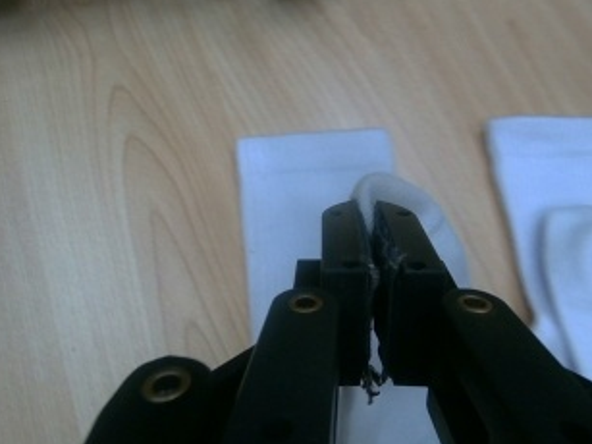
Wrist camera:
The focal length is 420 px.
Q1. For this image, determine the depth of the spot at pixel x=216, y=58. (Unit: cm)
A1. Approx. 21.4 cm.

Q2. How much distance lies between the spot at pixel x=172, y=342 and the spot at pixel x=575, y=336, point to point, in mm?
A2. Approx. 165 mm.

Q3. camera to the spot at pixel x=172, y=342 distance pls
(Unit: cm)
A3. Approx. 16.7 cm.

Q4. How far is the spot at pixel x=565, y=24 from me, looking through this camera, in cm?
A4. Approx. 24.6 cm.

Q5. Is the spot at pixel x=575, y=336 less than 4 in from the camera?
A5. Nope.

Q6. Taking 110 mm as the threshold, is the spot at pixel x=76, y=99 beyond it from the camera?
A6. Yep.

